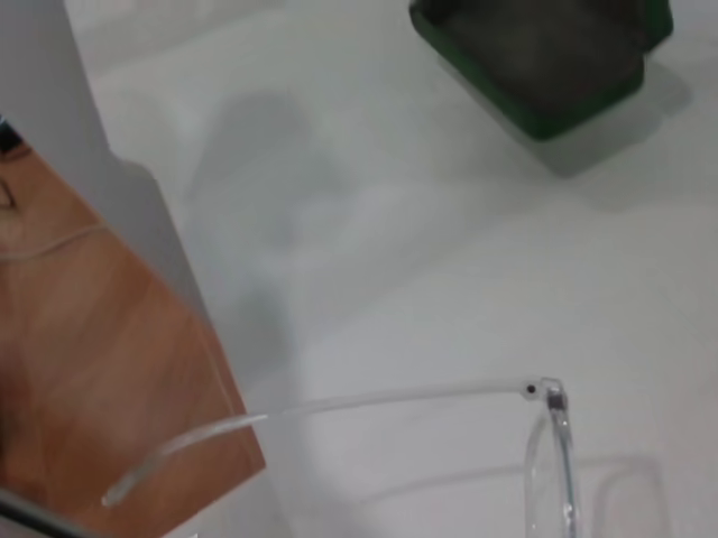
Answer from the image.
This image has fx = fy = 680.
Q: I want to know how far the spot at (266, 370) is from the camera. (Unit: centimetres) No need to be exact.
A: 37 cm.
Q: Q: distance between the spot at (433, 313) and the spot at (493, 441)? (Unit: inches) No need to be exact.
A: 3 in.
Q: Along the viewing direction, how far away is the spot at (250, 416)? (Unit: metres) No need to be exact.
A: 0.36 m.
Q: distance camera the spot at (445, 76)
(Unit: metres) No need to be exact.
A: 0.47 m.
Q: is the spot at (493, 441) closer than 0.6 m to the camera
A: Yes.
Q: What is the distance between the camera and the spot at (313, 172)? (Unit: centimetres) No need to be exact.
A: 45 cm.
